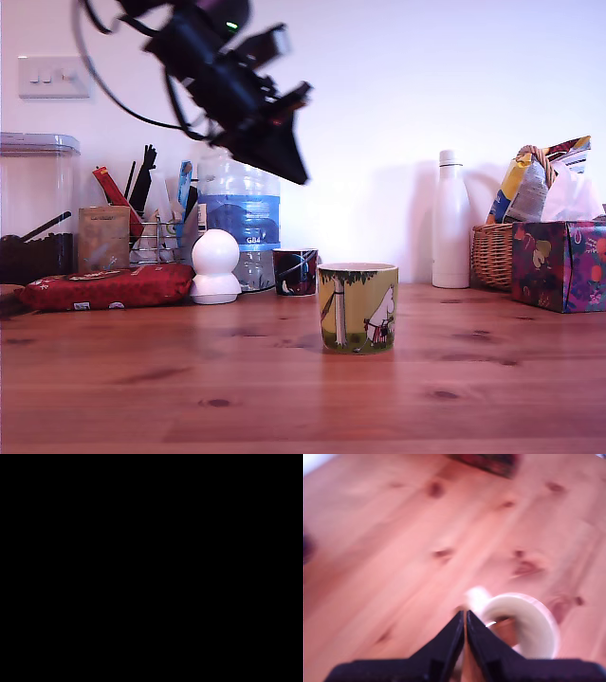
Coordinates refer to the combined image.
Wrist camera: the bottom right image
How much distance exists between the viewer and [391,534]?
0.348 metres

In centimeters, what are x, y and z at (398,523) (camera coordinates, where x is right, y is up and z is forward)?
(-9.6, 7.7, 35.8)

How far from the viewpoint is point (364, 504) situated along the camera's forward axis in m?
0.372

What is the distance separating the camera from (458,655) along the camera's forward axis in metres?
0.093

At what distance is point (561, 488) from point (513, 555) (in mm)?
186

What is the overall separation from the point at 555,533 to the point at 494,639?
1.074 feet

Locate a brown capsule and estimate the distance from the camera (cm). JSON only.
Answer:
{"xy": [507, 630], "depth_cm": 25.2}

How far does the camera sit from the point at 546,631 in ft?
0.719

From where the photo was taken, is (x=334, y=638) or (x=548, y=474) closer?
(x=334, y=638)

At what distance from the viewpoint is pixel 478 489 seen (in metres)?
0.401

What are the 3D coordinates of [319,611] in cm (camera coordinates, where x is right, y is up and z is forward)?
(-18.4, -5.5, 29.0)

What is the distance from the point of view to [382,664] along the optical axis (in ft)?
0.180

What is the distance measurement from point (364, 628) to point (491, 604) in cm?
17.2

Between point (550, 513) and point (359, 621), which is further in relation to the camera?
point (550, 513)

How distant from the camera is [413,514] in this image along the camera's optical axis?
36.8 cm

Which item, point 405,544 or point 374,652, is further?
point 405,544

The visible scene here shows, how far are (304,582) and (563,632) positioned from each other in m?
0.369

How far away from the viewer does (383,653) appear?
10.66 inches
